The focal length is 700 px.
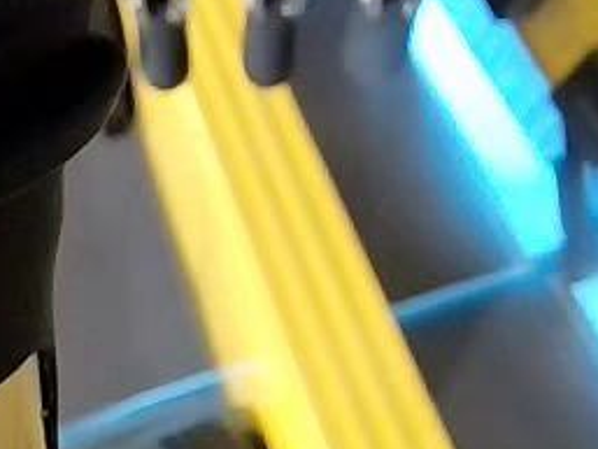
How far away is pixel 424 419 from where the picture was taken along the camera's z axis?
1.151ft

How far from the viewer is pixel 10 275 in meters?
0.074

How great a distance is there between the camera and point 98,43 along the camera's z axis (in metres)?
0.072

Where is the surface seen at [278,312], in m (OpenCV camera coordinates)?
(-0.010, 0.042, 0.343)

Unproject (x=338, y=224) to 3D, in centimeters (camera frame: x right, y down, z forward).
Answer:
(2.0, 0.0, 37.7)

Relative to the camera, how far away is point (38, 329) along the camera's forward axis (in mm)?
84

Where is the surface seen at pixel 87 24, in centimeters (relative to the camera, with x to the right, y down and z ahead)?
(-2.2, -2.1, 7.1)

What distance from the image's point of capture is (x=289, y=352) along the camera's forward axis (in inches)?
13.34

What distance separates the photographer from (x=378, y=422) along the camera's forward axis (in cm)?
34.2

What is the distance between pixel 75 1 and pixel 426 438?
0.316 m

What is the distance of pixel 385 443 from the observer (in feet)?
1.113

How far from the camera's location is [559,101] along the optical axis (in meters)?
0.801

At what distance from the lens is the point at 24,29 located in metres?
0.061
